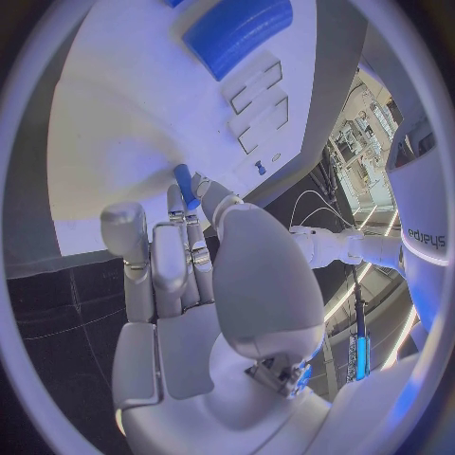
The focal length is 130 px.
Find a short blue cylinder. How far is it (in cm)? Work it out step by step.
Pixel: (182, 174)
Edge pixels: (178, 165), (195, 208)
Apparent size = √((195 − 178)² + (208 − 165)²) = 46 px
Real size ≈ 4.6 cm
Distance = focal length × real size / apparent size = 130 × 4.6 / 46 = 13.0 cm
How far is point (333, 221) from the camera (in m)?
0.583
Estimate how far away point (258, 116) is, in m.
0.110
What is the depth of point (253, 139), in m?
0.136
